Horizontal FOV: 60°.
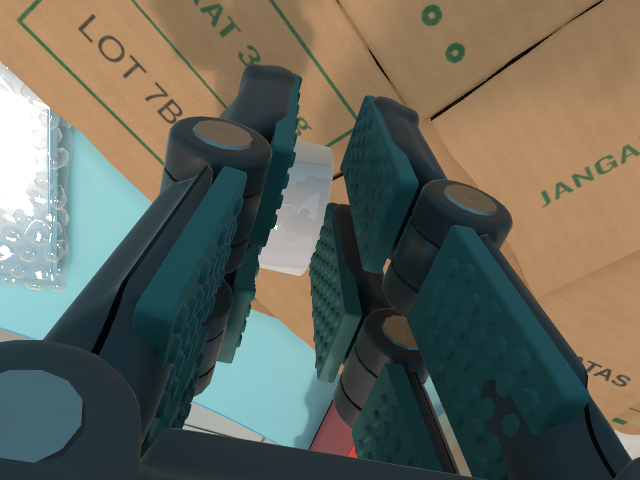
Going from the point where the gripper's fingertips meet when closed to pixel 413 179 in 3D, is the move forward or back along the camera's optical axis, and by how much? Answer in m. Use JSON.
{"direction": "back", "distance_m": 0.033}

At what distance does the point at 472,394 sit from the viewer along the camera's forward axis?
7.2 cm

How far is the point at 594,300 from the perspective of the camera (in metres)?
0.243

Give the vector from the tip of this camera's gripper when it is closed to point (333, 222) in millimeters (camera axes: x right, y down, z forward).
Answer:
(7, 3, 10)

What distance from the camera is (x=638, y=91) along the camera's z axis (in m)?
0.192

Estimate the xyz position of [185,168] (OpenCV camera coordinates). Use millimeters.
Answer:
(-19, -10, 80)

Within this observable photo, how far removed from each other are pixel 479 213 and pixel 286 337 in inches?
8.44

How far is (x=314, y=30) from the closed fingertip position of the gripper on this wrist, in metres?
0.080

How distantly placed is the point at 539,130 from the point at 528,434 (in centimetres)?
16.0

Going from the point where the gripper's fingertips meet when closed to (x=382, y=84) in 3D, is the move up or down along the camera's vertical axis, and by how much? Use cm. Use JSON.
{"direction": "up", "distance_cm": 4.6}

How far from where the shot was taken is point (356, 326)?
0.111 metres

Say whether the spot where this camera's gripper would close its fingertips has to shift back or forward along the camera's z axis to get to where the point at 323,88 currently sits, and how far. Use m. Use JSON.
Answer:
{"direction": "forward", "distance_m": 0.061}

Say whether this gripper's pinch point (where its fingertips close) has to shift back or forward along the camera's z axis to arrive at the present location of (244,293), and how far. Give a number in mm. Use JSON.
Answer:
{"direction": "back", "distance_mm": 23}

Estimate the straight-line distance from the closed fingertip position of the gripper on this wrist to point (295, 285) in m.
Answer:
0.107

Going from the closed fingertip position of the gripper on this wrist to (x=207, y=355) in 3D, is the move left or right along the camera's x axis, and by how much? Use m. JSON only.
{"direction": "left", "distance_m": 0.017}

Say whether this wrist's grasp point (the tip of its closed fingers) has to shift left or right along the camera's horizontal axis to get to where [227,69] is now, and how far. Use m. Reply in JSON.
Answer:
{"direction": "left", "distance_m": 0.028}

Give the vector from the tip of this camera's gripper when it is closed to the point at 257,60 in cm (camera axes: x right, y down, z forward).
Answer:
(-1.7, -5.3, 5.6)

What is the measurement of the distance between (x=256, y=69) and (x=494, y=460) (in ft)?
0.296

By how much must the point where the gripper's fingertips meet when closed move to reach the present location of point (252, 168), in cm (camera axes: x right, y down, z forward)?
(-0.7, -0.4, -4.7)

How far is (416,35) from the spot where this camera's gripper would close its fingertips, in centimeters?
8.7
